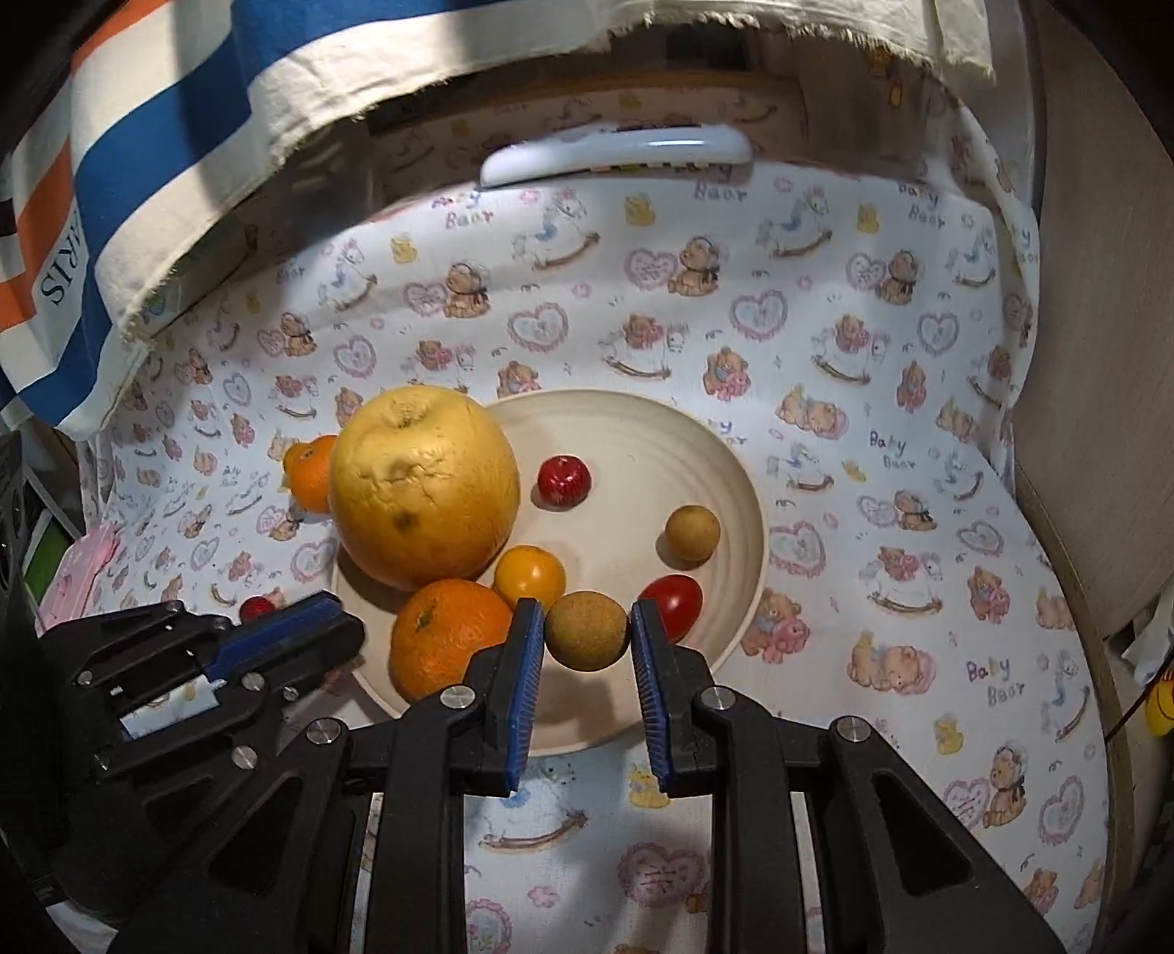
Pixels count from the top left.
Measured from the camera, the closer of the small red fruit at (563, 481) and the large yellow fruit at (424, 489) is the large yellow fruit.
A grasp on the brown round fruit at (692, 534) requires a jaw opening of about 2.3cm.
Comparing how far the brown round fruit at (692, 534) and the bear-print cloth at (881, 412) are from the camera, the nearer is the brown round fruit.
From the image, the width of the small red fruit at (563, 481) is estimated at 2.6cm.
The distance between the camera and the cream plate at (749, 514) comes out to 18.3cm.
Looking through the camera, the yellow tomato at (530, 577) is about 16.9cm away.
